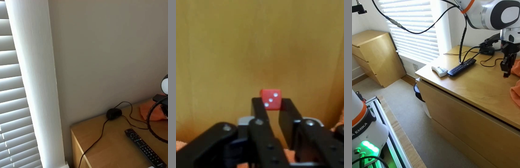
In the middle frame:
The red dice at pixel column 271, row 98 width? Measure in metres.
That'd be about 0.015 m.
